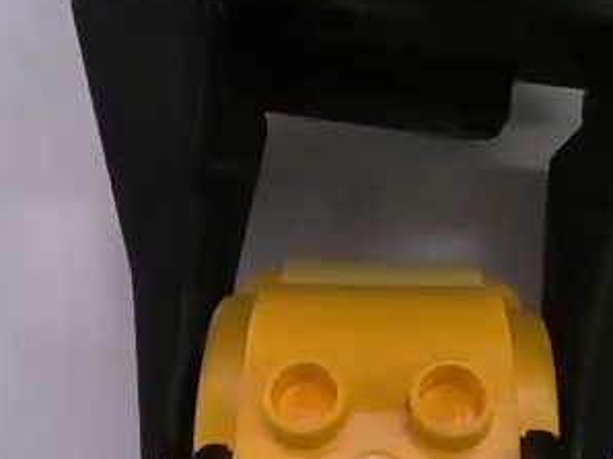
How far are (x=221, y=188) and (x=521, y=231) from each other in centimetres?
7.1

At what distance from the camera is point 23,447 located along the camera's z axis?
0.151m

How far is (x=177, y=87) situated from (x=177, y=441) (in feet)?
0.181

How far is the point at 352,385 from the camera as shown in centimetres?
9.3

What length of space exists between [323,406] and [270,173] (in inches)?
3.68

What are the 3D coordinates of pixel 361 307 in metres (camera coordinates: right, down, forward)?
(0.007, 0.010, 0.101)

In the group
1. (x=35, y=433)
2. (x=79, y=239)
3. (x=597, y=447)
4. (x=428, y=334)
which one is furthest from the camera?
(x=79, y=239)

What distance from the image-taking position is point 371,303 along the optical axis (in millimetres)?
101

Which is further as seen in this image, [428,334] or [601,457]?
[601,457]

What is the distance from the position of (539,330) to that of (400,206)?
0.077m

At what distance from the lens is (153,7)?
0.115 meters

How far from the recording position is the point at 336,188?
0.581 feet

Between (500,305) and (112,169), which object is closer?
(500,305)

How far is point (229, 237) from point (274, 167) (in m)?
0.043

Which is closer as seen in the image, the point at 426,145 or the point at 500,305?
the point at 500,305

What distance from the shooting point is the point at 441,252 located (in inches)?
6.62

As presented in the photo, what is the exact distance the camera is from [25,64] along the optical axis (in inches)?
7.80

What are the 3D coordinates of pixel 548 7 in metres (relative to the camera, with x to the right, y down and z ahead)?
(0.034, -0.031, 0.110)

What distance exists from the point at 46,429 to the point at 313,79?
0.266 feet

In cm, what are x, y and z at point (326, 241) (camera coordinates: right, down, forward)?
(0.4, 0.2, 17.1)

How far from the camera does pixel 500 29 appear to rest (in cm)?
11.8

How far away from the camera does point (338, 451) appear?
0.089 m

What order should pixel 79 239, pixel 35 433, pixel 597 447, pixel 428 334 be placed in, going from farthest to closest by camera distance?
pixel 79 239 → pixel 35 433 → pixel 597 447 → pixel 428 334
